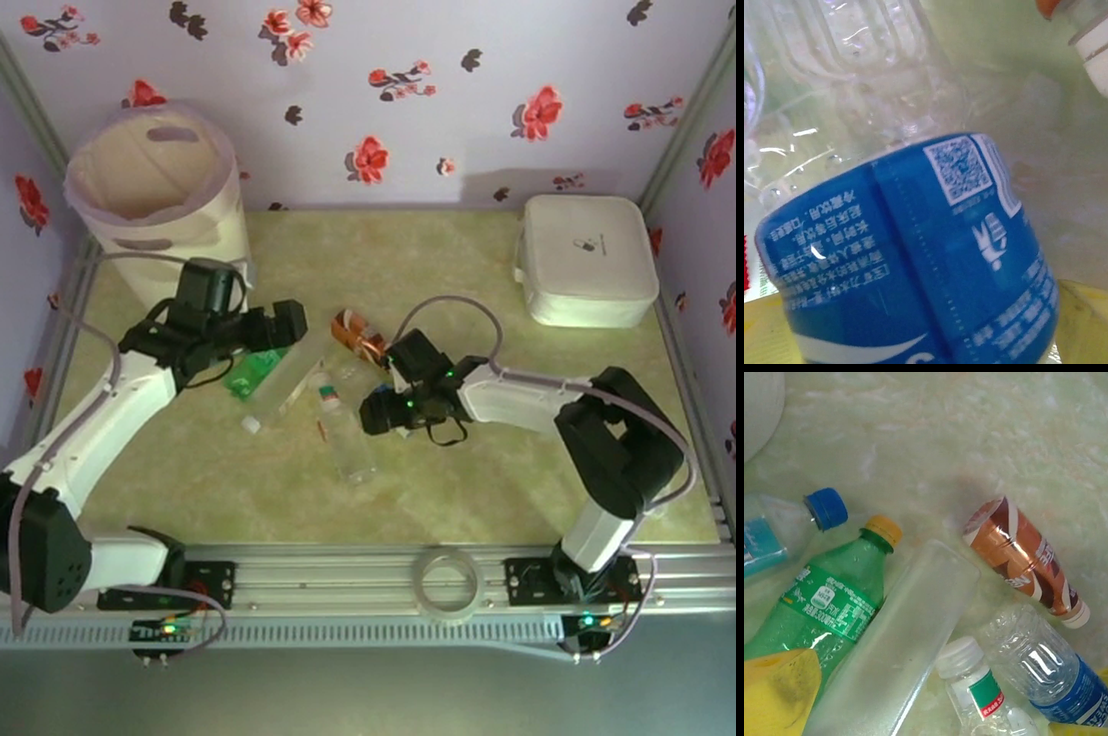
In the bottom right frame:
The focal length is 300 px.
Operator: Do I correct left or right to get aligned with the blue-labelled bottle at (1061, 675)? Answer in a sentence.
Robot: To line up with the blue-labelled bottle at (1061, 675), the gripper must shift right.
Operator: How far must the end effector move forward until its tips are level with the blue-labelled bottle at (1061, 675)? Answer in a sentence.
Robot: In the pointing direction, the distance still to close between the jaws and the blue-labelled bottle at (1061, 675) is 10.5 cm.
